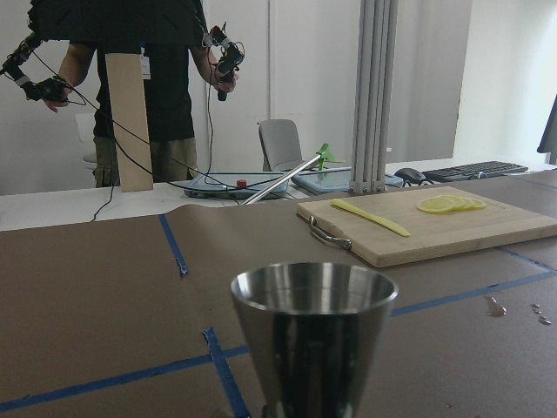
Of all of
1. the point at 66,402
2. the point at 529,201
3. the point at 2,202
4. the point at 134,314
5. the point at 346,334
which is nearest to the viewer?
the point at 346,334

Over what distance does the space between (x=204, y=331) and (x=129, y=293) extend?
11.5 cm

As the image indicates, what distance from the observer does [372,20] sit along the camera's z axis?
27.28 inches

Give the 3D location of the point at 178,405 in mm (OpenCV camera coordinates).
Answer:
(-68, 132, 275)

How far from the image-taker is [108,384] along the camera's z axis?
0.967 ft

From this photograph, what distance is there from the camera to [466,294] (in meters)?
0.42

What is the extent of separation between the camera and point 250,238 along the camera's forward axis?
57.5cm

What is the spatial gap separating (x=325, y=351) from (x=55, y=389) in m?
0.23

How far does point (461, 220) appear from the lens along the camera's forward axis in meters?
0.59

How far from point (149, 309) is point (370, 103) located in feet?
1.75

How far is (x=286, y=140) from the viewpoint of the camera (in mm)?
2291

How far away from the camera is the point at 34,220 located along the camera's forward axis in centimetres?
96.6

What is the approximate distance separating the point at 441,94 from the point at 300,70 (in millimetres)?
904

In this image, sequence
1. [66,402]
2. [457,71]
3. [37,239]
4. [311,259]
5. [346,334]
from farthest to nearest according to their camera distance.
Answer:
[457,71] → [37,239] → [311,259] → [66,402] → [346,334]

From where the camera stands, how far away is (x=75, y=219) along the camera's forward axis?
38.56 inches

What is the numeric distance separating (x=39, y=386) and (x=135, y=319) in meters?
0.10

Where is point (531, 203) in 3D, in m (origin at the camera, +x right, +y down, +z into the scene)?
(0.464, -0.015, 0.742)

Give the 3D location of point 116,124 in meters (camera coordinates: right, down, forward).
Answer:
(-0.466, -0.248, 1.160)

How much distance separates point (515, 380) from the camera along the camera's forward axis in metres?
0.30

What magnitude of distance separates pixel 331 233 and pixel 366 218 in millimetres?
61

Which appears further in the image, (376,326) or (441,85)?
(441,85)

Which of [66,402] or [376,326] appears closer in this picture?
[376,326]

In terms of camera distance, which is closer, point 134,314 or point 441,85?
point 134,314
